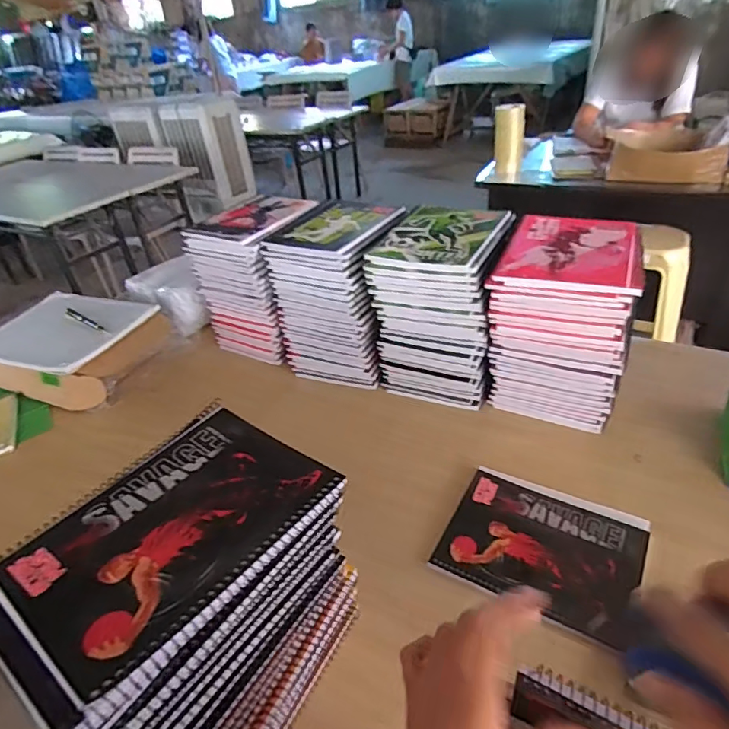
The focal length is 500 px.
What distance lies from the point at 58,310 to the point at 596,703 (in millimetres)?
1079

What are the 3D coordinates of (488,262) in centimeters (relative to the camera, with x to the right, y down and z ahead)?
(16.4, -13.5, 65.7)

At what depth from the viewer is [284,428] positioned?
694 mm

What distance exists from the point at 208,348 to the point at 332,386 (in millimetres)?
284

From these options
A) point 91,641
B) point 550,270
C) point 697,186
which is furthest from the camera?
point 697,186

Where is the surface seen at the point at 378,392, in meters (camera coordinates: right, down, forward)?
(0.023, 0.045, 0.812)

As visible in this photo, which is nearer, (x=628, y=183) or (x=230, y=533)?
(x=230, y=533)

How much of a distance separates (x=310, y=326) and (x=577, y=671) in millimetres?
628

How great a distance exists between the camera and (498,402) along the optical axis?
0.747 m

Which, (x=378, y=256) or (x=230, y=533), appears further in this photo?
(x=378, y=256)

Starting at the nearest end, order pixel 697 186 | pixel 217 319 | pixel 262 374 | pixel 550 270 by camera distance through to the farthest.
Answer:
pixel 550 270 < pixel 262 374 < pixel 217 319 < pixel 697 186

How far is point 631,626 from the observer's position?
26.0 centimetres

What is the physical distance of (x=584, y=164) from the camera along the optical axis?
223.6cm

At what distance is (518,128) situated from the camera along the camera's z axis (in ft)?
7.325

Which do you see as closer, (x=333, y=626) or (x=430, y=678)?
(x=430, y=678)

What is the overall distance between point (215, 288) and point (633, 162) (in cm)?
185.6

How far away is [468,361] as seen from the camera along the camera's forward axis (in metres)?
0.719

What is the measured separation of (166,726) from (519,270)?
1.779 ft

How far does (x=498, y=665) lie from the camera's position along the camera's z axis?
28.0 centimetres

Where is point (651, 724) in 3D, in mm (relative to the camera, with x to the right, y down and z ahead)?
(156, 196, 270)

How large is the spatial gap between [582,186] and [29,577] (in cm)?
225.6

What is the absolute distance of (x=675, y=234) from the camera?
1967 mm

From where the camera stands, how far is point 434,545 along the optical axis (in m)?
0.556
